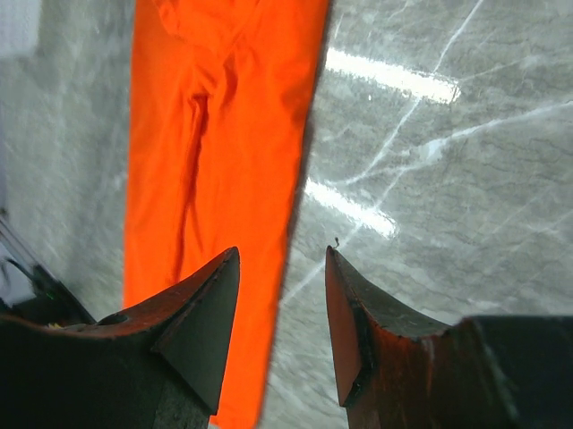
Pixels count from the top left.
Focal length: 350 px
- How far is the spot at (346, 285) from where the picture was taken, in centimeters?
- 10.1 centimeters, roughly.
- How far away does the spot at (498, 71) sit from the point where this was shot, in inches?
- 7.6 inches, roughly.
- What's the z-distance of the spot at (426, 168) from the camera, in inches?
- The depth is 8.9 inches.
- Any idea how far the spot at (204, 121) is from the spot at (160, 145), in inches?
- It comes to 2.8 inches.
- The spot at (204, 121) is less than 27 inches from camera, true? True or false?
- True
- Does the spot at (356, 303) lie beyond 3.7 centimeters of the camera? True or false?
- True
